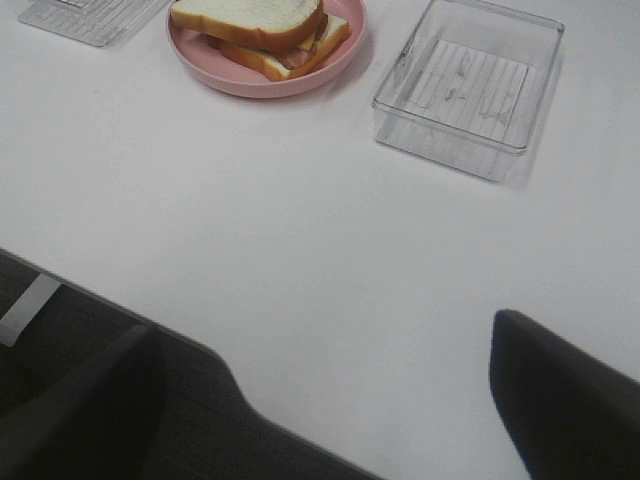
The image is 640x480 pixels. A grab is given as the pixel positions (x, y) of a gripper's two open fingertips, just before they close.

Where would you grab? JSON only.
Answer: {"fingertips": [[503, 113], [558, 104]]}

